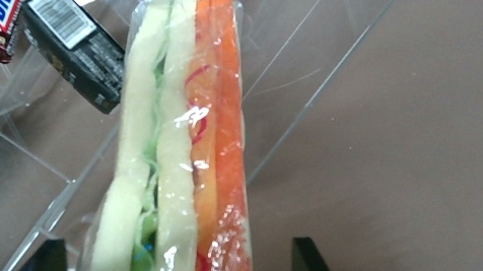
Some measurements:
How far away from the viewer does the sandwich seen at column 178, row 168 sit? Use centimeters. 13.9 centimeters
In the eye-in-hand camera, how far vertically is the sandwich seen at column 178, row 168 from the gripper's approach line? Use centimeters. up by 3.3 centimeters
